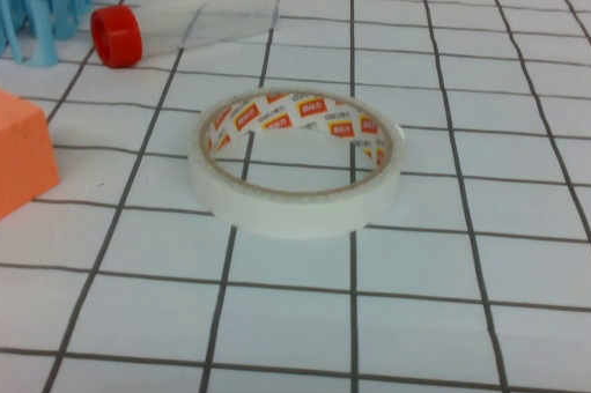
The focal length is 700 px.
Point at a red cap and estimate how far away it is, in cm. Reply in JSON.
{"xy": [116, 30], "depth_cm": 37.9}
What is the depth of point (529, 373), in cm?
24.4
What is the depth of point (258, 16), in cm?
45.7
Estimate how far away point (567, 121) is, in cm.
37.7
